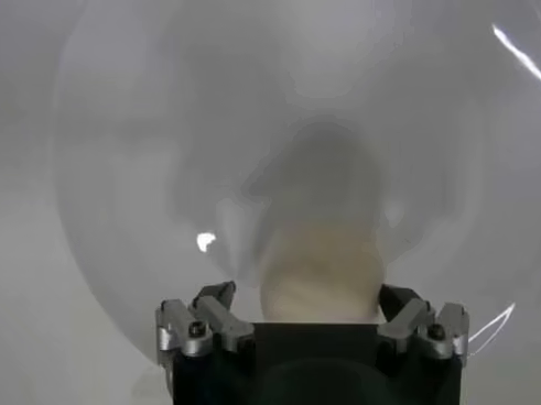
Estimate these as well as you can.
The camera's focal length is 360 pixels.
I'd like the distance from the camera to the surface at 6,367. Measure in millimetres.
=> Roughly 245mm.
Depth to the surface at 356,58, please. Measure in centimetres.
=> The camera is 23.1cm from the surface at 356,58.
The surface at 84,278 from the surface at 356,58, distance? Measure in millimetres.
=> Approximately 226mm.
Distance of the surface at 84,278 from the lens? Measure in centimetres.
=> I'd say 23.7cm.
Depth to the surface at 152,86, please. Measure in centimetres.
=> Its depth is about 22.4cm.
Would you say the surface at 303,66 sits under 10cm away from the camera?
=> no
